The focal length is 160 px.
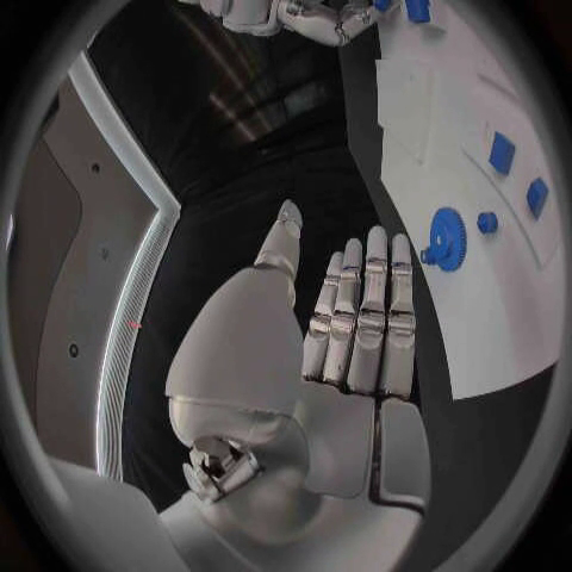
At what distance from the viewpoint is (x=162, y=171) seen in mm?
1258

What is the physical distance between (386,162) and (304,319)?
1.870ft

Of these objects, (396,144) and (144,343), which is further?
(144,343)

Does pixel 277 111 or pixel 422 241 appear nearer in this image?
pixel 422 241

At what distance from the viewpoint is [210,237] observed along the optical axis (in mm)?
1171

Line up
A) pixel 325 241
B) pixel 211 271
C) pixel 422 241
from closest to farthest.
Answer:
1. pixel 422 241
2. pixel 325 241
3. pixel 211 271

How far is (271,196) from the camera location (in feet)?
3.614

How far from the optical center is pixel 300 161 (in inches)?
45.50

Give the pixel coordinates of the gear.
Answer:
(443, 236)

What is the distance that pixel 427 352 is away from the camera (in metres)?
0.205

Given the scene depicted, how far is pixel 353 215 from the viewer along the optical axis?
82.6 cm

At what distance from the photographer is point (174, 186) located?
1413 millimetres

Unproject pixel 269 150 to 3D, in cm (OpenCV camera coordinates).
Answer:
(-14.4, -91.7, 117.3)

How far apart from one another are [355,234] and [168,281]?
1.447 meters

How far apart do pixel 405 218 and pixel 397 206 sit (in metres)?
0.038

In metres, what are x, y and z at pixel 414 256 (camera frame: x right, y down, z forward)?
(0.224, -0.042, 0.230)

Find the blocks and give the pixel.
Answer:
(503, 153)

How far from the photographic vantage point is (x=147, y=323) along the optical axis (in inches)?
43.45

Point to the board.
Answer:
[476, 310]

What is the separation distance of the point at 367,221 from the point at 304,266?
0.405 meters
